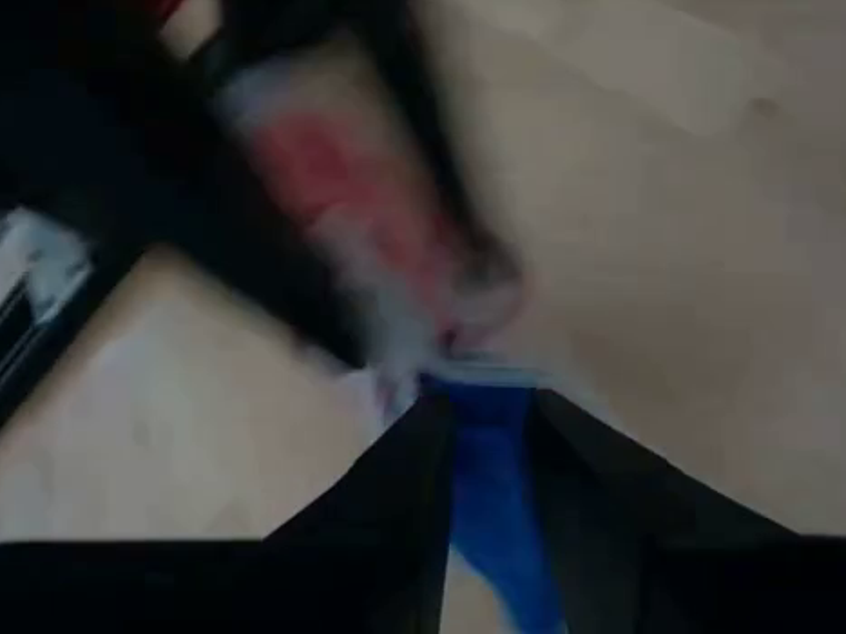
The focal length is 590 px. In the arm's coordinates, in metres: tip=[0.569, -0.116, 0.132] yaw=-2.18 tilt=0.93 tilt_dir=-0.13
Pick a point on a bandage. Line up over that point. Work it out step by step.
Bandage: at (490, 480)
Going straight down, the gripper lands at: (492, 415)
Gap right in the picture ≈ -0.002 m
Gap up in the picture ≈ -0.011 m
Picture right, in the arm's axes = (cos(yaw), sin(yaw)) = (cos(-2.18), sin(-2.18)) = (-0.572, -0.820)
Picture up, in the arm's axes = (-sin(yaw), cos(yaw)) = (0.820, -0.572)
Move = gap right × picture right + gap up × picture up = -0.002 × (-0.572, -0.820) + (-0.011) × (0.820, -0.572) = (-0.008, 0.008) m
Goal = tip + move = (0.569, -0.116) + (-0.008, 0.008) = (0.561, -0.108) m
Distance to move = √((-0.008)² + 0.008²) = 0.011 m
Lined up to begin with (within 0.02 m)? 0.011 < 0.02, so yes
